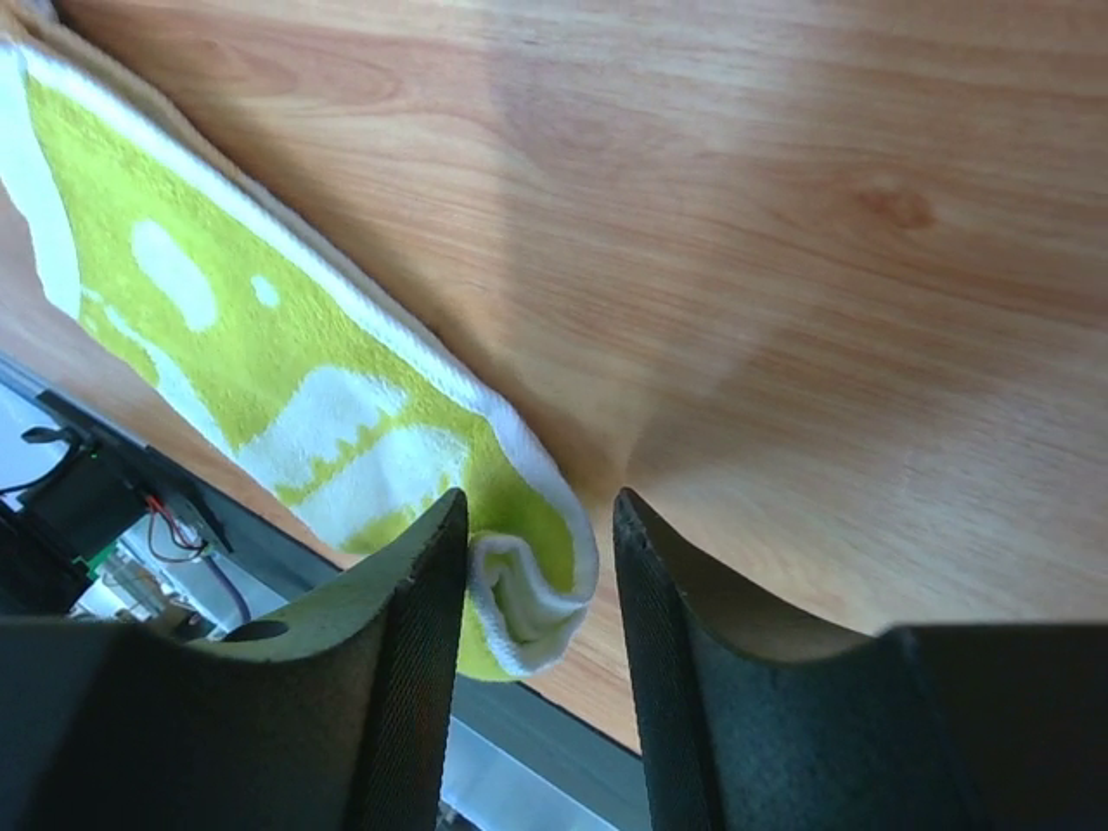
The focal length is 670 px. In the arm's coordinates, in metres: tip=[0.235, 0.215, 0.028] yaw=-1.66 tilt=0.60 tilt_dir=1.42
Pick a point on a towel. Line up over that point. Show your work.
Towel: pixel (317, 385)
Going straight down, the gripper lands at: (557, 485)
Offset right in the image ≈ -0.076 m
Offset up in the image ≈ -0.006 m (measured in the arm's xy plane; from this camera angle, the point appears above the landing spot)
Image right, in the arm's axes = (cos(yaw), sin(yaw)) = (cos(-1.66), sin(-1.66)) = (-0.089, -0.996)
Image up, in the arm's axes = (-sin(yaw), cos(yaw)) = (0.996, -0.089)
Move = offset right × image right + offset up × image up = -0.076 × (-0.089, -0.996) + (-0.006) × (0.996, -0.089) = (0.001, 0.076) m
Target = tip + move = (0.235, 0.215) + (0.001, 0.076) = (0.236, 0.291) m
Distance to move = √(0.001² + 0.076²) = 0.076 m
Lined up before moving (within 0.02 m)? 0.076 ≥ 0.02, so no
